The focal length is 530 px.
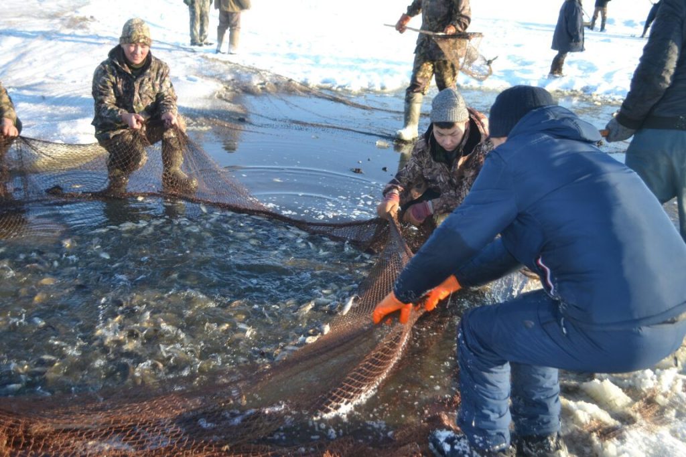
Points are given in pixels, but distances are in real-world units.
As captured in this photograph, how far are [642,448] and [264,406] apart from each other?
212 centimetres

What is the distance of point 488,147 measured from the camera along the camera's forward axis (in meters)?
4.39

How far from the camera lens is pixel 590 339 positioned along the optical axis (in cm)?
226

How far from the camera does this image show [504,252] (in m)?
2.96

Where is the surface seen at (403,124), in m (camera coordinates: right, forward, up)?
(1.02, 9.00, 1.76)

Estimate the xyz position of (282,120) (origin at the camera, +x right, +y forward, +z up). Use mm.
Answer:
(-1029, 9047, 1842)

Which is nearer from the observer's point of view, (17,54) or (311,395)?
(311,395)

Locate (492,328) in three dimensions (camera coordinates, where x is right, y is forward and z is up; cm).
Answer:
(71, 254, -48)

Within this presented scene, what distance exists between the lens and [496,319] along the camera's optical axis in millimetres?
2539

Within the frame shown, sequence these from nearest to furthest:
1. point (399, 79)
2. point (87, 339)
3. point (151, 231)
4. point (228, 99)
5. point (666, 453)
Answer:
point (666, 453)
point (87, 339)
point (151, 231)
point (228, 99)
point (399, 79)

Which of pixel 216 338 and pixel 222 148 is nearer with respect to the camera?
pixel 216 338

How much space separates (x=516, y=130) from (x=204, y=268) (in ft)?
9.87

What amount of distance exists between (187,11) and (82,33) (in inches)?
269

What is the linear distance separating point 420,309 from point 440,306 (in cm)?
71

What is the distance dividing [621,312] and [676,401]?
5.25 ft

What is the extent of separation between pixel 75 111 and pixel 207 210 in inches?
159

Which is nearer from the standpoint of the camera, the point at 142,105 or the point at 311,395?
the point at 311,395

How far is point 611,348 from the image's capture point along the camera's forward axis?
224 centimetres

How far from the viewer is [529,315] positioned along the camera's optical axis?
2439 millimetres

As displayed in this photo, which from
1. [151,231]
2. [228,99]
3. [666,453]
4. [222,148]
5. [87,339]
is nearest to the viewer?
[666,453]

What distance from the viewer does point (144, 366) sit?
135 inches

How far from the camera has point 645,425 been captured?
3082mm

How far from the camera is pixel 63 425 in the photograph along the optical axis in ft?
8.67
